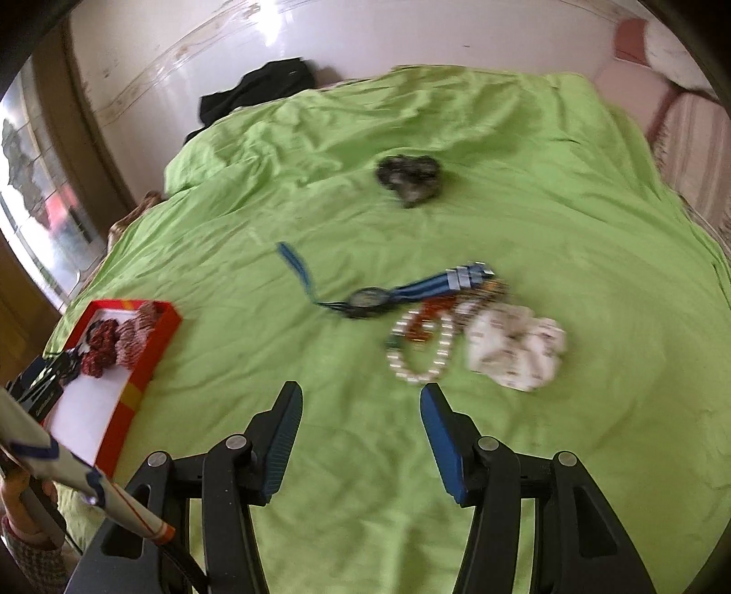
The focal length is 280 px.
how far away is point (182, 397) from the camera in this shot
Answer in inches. 9.1 in
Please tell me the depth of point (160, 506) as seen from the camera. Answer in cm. 4.3 cm
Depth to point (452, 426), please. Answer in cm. 8.2 cm
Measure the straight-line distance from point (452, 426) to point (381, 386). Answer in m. 0.130 m
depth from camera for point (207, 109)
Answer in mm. 537 mm
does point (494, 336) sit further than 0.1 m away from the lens yes
